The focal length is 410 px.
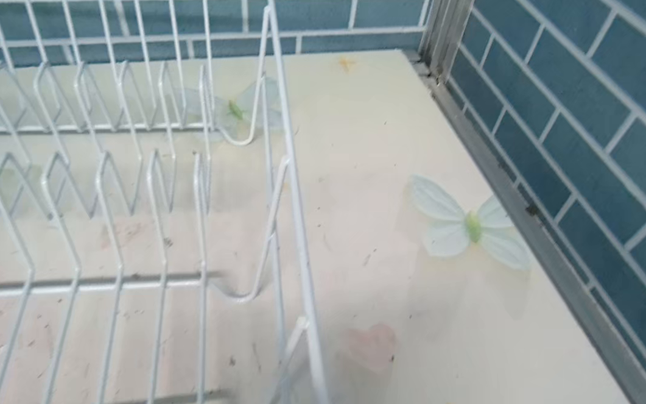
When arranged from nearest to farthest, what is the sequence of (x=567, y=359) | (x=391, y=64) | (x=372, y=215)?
(x=567, y=359)
(x=372, y=215)
(x=391, y=64)

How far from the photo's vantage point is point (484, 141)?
1.627 feet

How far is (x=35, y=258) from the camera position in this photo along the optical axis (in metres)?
0.278

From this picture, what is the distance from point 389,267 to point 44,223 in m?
0.256

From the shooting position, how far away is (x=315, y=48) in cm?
52.0

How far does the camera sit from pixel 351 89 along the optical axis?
17.74 inches

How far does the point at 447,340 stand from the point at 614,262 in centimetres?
17.7

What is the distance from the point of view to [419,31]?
1.783 feet

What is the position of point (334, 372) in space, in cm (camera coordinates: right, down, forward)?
(0.7, 10.0, 24.8)

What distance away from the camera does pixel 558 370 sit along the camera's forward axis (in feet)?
0.868

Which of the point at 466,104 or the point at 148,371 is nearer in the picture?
the point at 148,371

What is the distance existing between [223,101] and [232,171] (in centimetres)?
9.7

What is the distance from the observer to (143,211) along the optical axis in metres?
0.315

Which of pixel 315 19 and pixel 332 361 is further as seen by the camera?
pixel 315 19

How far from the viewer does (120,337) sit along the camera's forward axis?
24.7 centimetres

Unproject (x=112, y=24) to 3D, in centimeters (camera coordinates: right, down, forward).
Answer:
(-21.9, -17.0, 44.5)

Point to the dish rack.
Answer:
[296,215]

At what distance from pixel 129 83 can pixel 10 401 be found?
0.292 m
